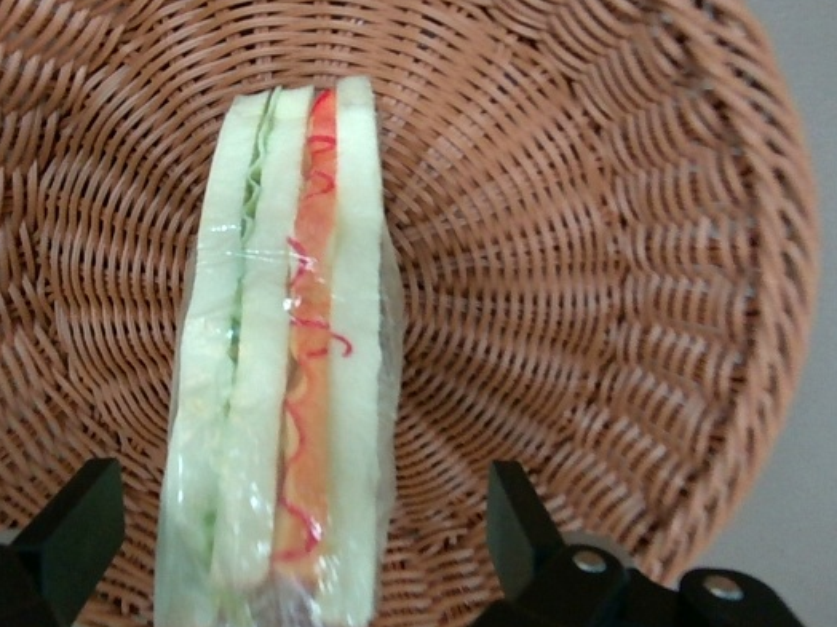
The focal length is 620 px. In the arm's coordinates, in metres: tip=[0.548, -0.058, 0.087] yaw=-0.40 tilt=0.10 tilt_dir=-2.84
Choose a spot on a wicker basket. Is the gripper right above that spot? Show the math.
Wicker basket: pixel (606, 201)
Spot straight below the gripper: (309, 469)
Offset right in the picture ≈ 0.096 m
Offset up in the picture ≈ 0.061 m
Picture right, in the arm's axes = (cos(yaw), sin(yaw)) = (cos(-0.40), sin(-0.40)) = (0.921, -0.389)
Picture up, in the arm's axes = (-sin(yaw), cos(yaw)) = (0.389, 0.921)
Move = offset right × picture right + offset up × picture up = 0.096 × (0.921, -0.389) + 0.061 × (0.389, 0.921) = (0.112, 0.019) m
New position = tip + move = (0.548, -0.058) + (0.112, 0.019) = (0.660, -0.039) m
Length of the move = √(0.112² + 0.019²) = 0.114 m
Lined up (within 0.02 m)? 0.114 ≥ 0.02, so no
